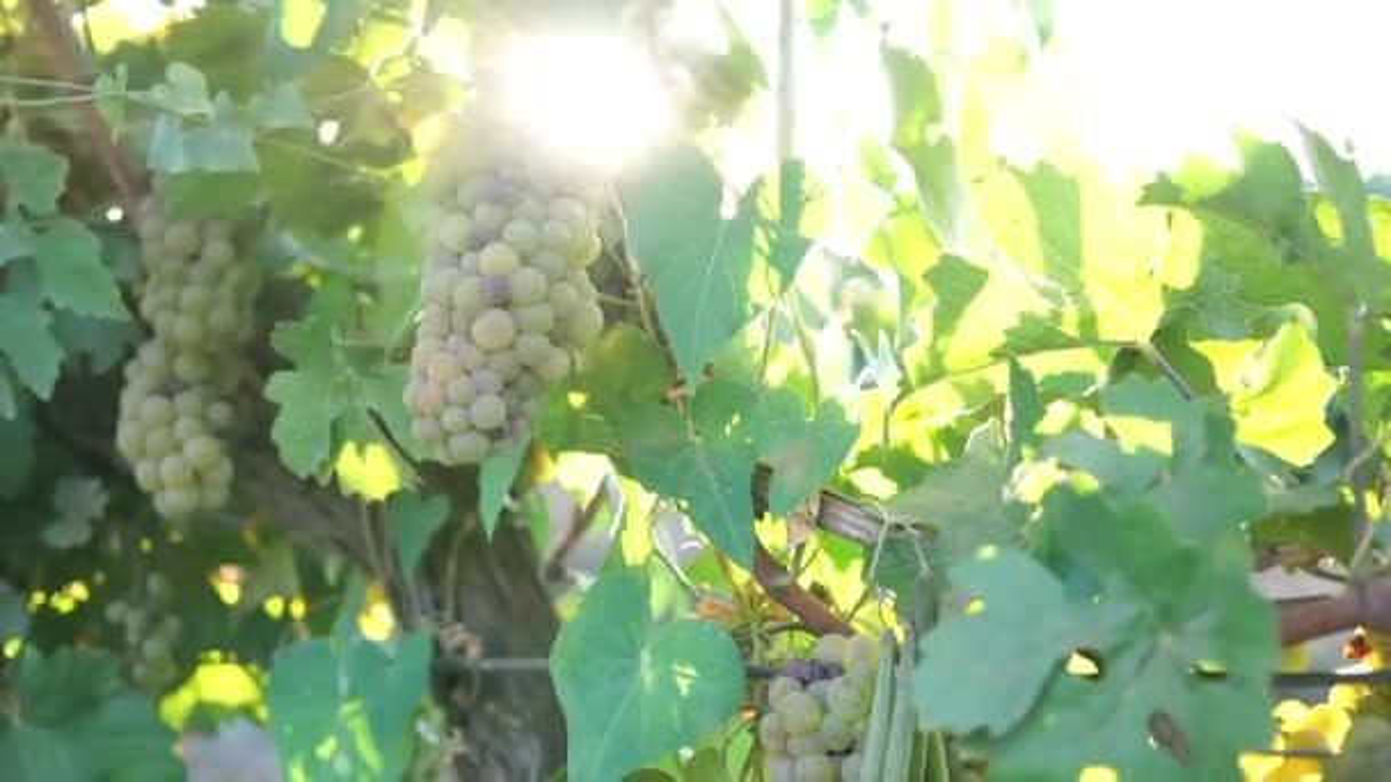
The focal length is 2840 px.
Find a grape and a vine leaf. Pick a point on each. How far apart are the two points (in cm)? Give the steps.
Grape: pixel (495, 293), depth ≈ 136.6 cm
Vine leaf: pixel (712, 250), depth ≈ 134.8 cm
Gap across the image ≈ 10.6 cm
Depth gap = 136.6 - 134.8 = 1.8 cm
Total distance = √(gap across the image² + depth gap²) = √(10.6² + 1.8²) = 10.8 cm
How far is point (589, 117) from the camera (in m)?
1.442
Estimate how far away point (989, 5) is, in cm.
155.9
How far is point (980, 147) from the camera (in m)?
1.406
